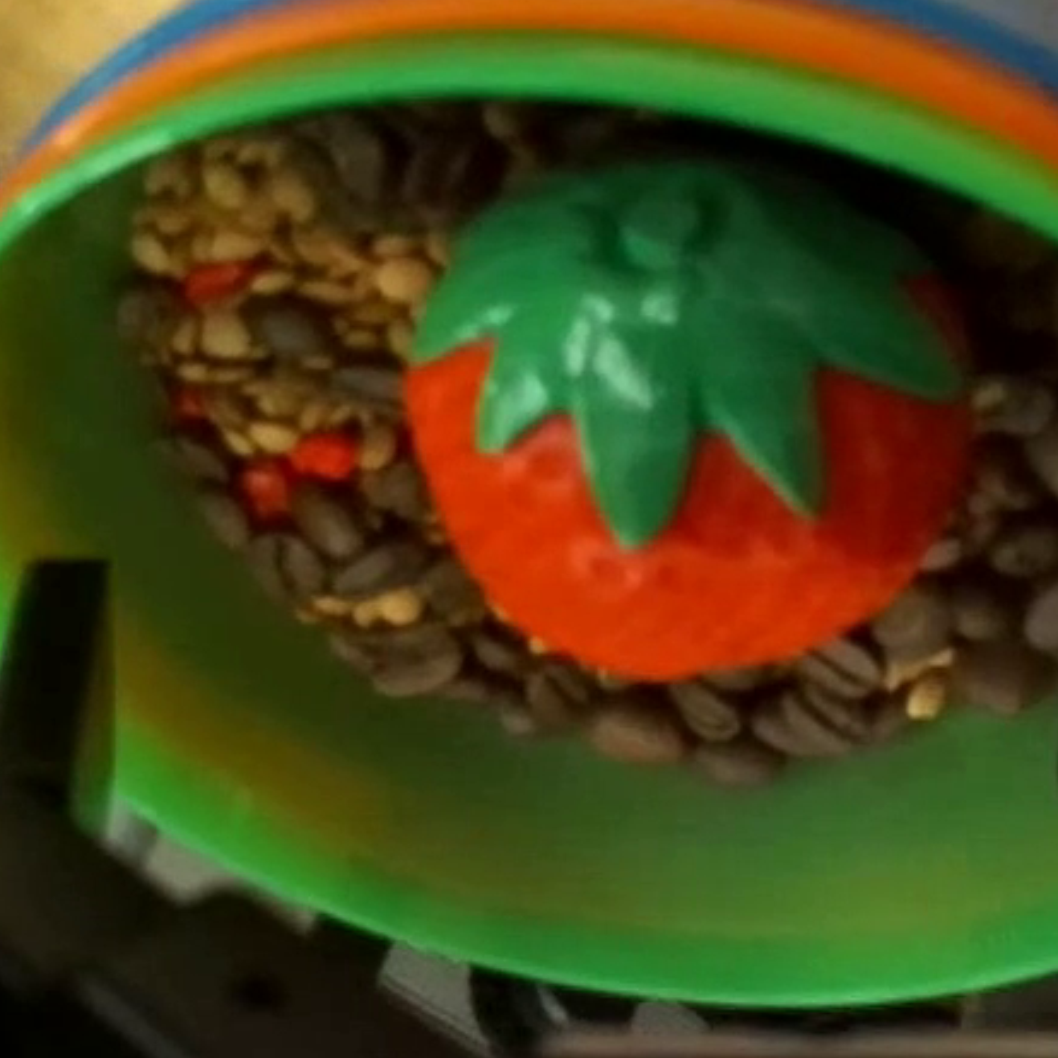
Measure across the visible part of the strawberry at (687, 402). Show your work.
True span ~ 4.1 cm
Edge pixels: (656, 163), (722, 667)
Apparent span = sqrt((722 - 656)**2 + (667 - 163)**2) = 508 px
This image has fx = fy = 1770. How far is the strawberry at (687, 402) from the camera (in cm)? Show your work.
Depth = focal length * true span / apparent span = 1770 * 4.1 / 508 = 14.3 cm
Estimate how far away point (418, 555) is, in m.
0.186
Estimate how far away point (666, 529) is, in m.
0.135
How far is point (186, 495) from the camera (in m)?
0.193
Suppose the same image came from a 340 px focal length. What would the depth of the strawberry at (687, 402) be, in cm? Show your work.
Depth = focal length * true span / apparent span = 340 * 4.1 / 508 = 2.7 cm
